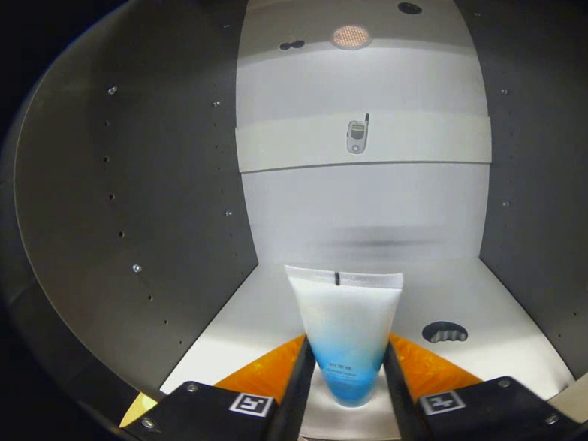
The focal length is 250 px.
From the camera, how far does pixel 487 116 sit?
0.714 ft

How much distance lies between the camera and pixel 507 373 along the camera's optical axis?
98mm

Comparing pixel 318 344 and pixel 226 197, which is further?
pixel 226 197

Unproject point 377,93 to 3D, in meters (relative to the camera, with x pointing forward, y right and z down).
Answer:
(0.258, 0.093, -0.185)

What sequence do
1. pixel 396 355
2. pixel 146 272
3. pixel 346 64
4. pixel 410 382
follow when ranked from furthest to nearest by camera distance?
pixel 346 64 > pixel 146 272 > pixel 396 355 > pixel 410 382

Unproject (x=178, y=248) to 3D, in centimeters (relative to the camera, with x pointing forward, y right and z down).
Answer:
(21.7, -11.3, 2.8)

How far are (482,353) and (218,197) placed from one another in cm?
33.2

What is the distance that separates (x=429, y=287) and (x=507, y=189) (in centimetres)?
16.5

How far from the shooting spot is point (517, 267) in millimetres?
179

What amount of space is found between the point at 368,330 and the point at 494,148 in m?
0.299

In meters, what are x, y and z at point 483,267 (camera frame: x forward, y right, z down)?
(0.252, 0.249, 0.072)

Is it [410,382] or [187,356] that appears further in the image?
[187,356]

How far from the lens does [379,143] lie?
0.277 meters

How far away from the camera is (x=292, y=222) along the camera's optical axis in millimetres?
342

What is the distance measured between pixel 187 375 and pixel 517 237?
0.373m

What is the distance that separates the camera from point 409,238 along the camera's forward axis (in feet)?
0.996

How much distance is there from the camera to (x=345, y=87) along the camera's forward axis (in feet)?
0.876

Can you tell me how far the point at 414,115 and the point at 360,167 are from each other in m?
0.105

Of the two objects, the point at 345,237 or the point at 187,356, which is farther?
the point at 345,237

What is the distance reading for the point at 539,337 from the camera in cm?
11.1

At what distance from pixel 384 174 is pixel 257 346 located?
266 millimetres

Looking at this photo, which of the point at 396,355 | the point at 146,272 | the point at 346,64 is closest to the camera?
the point at 396,355

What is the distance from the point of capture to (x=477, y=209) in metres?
0.263
